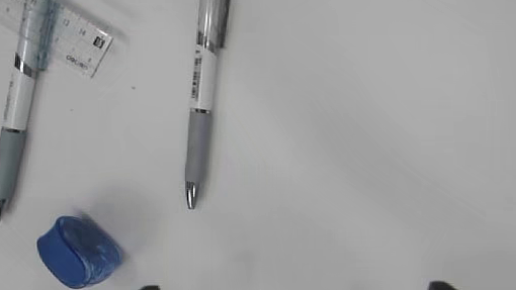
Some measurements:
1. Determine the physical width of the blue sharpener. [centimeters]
The width across the blue sharpener works out to 4 cm.
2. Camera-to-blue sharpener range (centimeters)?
The blue sharpener lies at roughly 26 cm from the camera.
